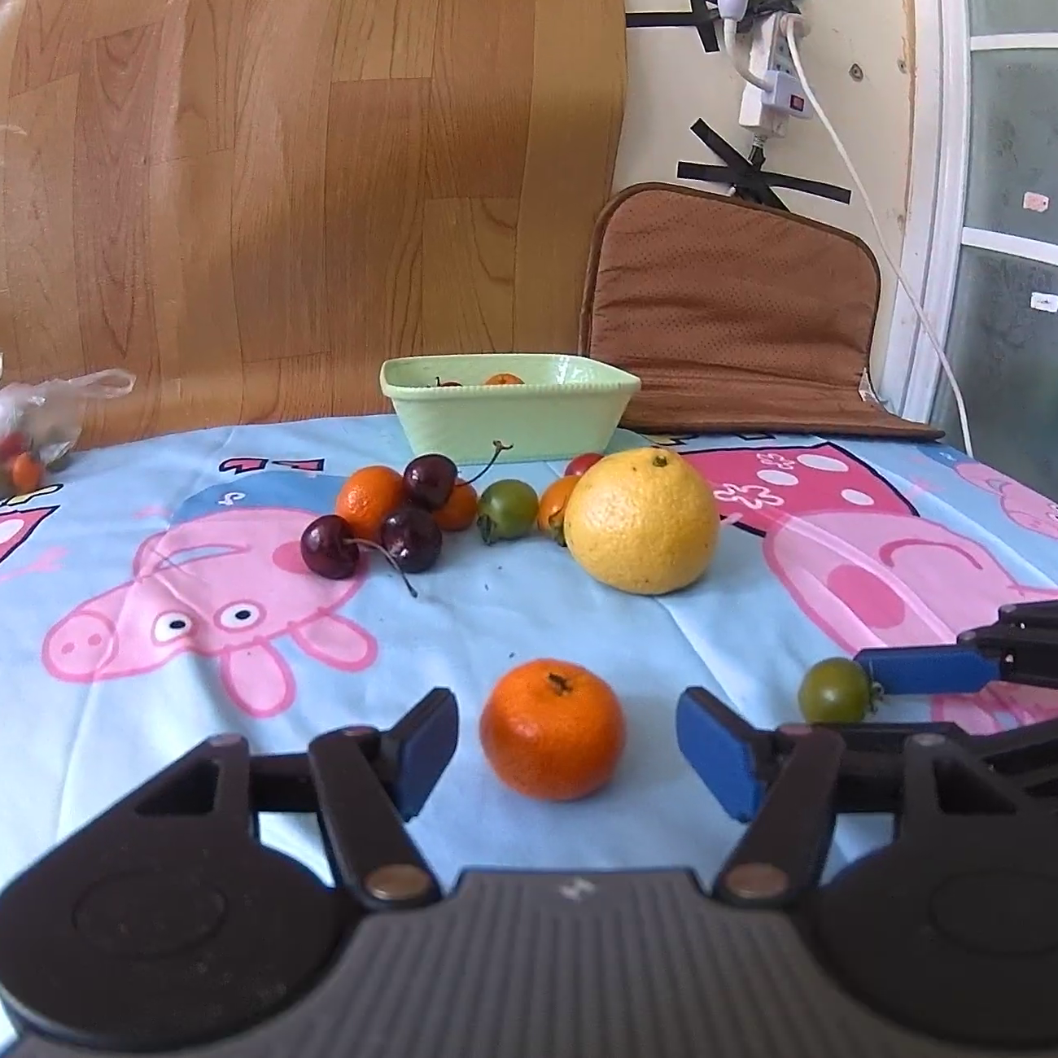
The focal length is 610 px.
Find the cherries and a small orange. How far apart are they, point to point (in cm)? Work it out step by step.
Cherries: pixel (398, 520), depth ≈ 25.9 cm
Small orange: pixel (552, 730), depth ≈ 15.5 cm
Offset in the image plane ≈ 9.5 cm
Depth offset = 25.9 - 15.5 = 10.4 cm
Straight-line distance = √(offset in the image plane² + depth offset²) = √(9.5² + 10.4²) = 14.1 cm
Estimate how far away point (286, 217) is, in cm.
43.5
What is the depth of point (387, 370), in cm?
44.5
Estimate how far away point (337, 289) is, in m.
0.491
